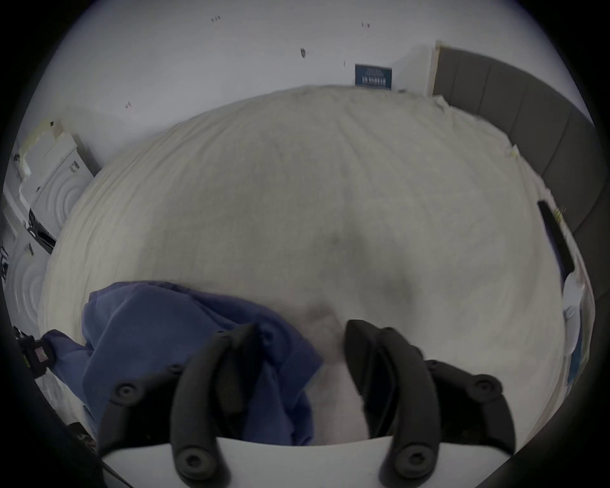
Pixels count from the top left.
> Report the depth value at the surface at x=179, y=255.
~15.5 cm.
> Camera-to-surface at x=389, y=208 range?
~15.9 cm.
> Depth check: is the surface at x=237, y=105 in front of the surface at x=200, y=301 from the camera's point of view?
No.
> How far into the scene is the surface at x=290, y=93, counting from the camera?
~51.1 cm.
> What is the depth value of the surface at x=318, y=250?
~14.3 cm.
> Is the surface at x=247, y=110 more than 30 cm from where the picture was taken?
Yes.
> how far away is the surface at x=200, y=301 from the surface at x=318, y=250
~11.0 cm.
